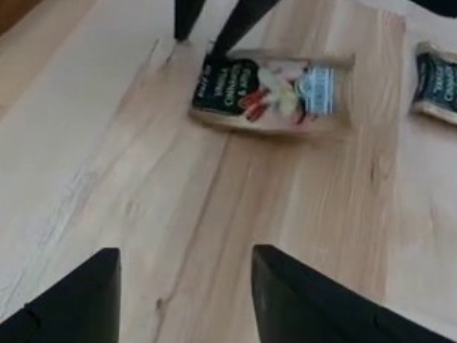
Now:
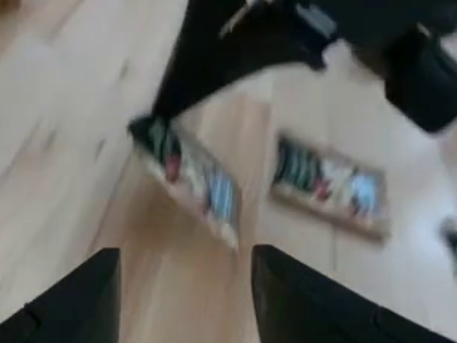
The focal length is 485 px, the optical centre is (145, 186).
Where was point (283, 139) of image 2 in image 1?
[424, 53]
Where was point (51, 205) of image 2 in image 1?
[173, 127]
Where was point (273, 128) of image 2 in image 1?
[409, 43]
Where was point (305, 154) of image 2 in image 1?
[451, 69]
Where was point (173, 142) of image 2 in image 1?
moved
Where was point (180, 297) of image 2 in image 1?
[315, 220]
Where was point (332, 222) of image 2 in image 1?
out of view
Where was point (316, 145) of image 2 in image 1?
out of view
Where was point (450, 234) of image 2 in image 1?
out of view
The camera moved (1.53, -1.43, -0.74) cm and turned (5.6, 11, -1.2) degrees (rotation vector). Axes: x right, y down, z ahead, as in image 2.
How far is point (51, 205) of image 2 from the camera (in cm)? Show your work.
Same point in image 1: (173, 127)
Lens distortion: small
Corrected for the turn = (173, 127) rotated by (-5.6, -11, 1.2) degrees = (80, 174)
Shift in y = 174 - 205 = -31 px
Pixels from centre = 174 - 186 = -12 px
Depth = (focal length * move down - pixels from centre * move ahead) / shift = (485 * (-1.43) - (-12) * (-0.74)) / (-31) = (-693.55 - 8.88) / (-31) = -702.43 / (-31) = 22.7 cm
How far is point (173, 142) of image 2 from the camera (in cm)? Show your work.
Same point in image 1: it moved, so can't triangulate
Depth by eye: about 22.1 cm
